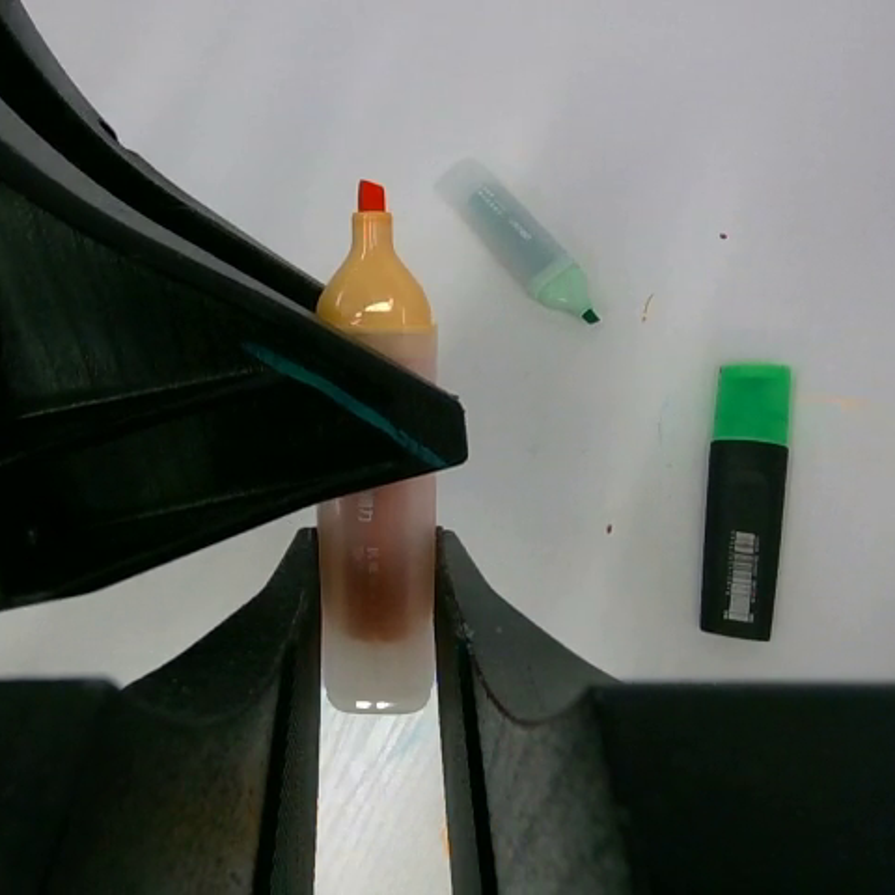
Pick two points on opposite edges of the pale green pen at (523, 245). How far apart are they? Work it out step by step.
Real size ≈ 2.4 cm
Opposite edges: (504, 263), (544, 227)
Apparent size = √((544 − 504)² + (263 − 227)²) = 54 px
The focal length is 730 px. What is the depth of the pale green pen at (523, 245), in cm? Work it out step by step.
Distance from the camera = focal length × real size / apparent size = 730 × 2.4 / 54 = 32.4 cm
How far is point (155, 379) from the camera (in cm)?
11.2
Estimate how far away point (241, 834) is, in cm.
6.3
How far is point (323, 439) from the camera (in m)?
0.12
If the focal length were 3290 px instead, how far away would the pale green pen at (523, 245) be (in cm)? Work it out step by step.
Distance from the camera = focal length × real size / apparent size = 3290 × 2.4 / 54 = 146.2 cm
